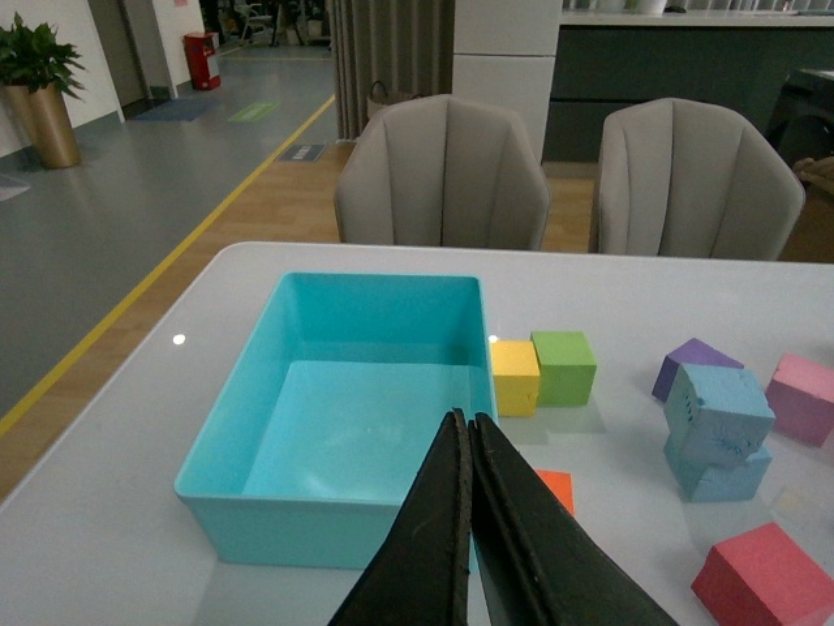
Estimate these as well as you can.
the green cube at pixel (x=563, y=351) camera distance:
55.2 cm
the green cube at pixel (x=563, y=351) width across:
5.9 cm
